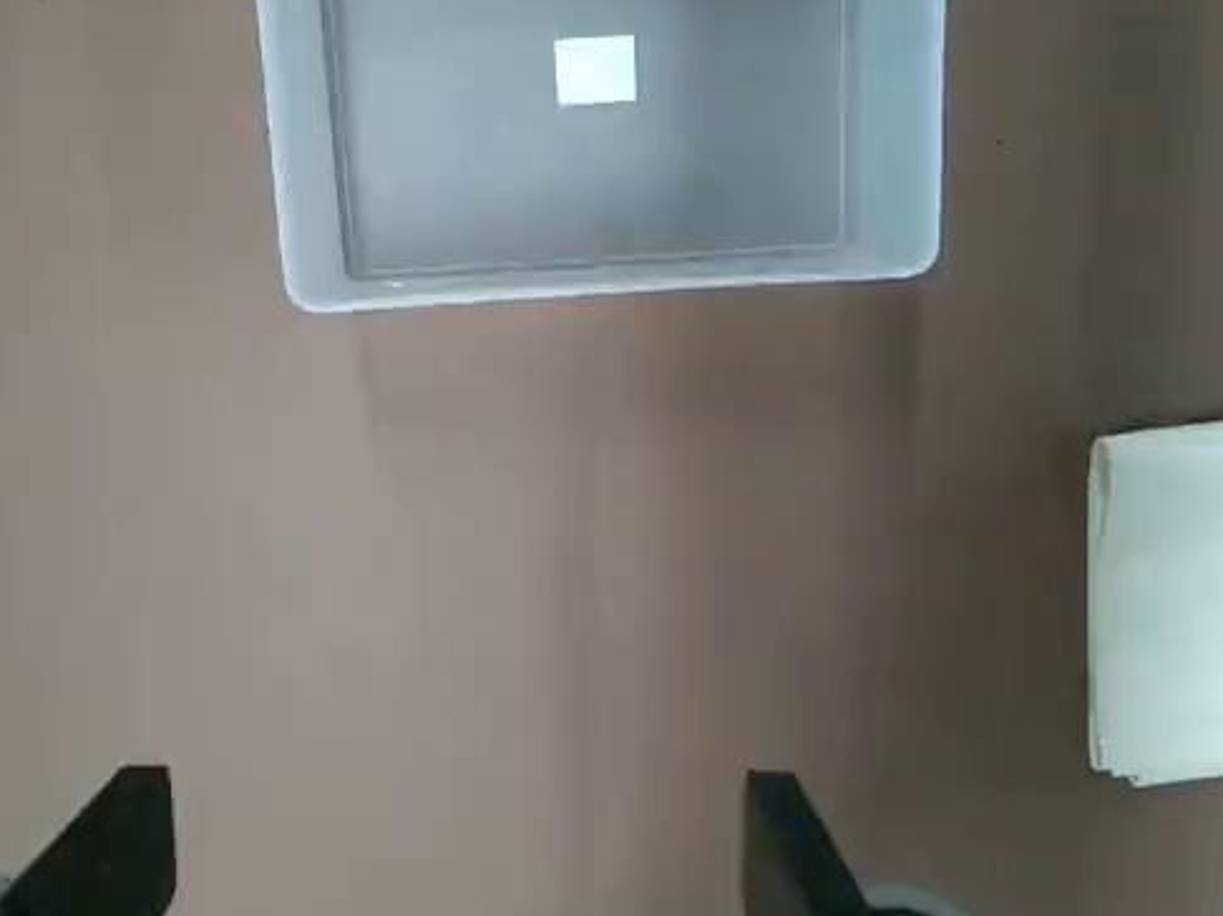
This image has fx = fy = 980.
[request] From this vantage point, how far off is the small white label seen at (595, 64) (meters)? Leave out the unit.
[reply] 0.554
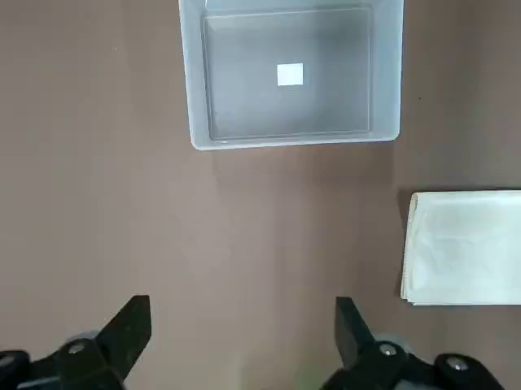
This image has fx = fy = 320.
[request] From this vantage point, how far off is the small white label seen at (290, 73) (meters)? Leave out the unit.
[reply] 0.563
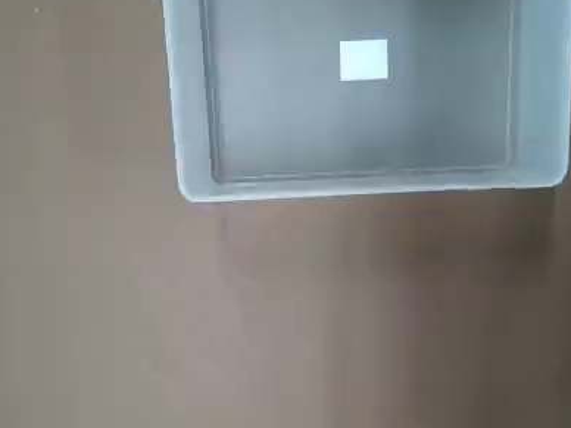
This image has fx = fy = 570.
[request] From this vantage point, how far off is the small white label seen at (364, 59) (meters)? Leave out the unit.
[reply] 0.545
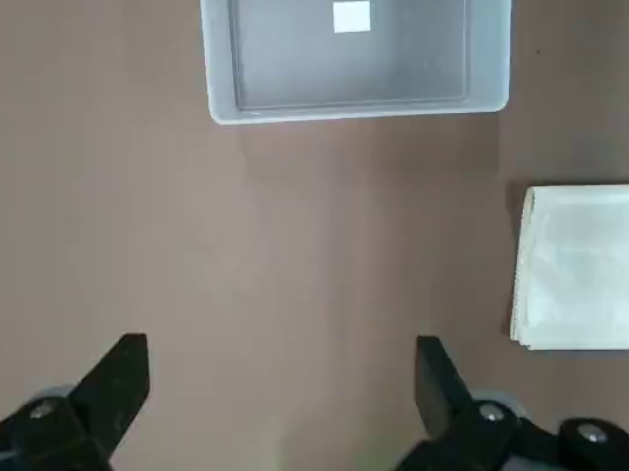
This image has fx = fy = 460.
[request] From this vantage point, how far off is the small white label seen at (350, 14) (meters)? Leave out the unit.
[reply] 0.569
